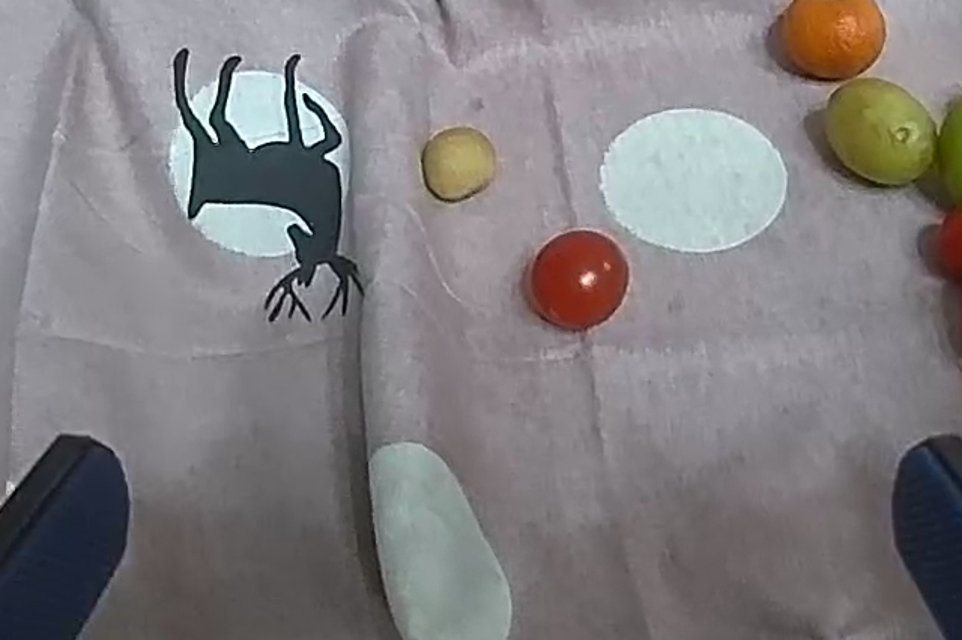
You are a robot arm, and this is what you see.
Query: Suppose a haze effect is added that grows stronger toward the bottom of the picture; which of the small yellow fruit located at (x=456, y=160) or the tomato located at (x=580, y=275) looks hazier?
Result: The tomato.
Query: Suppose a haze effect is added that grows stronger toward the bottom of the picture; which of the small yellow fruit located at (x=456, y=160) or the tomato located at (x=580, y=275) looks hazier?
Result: The tomato.
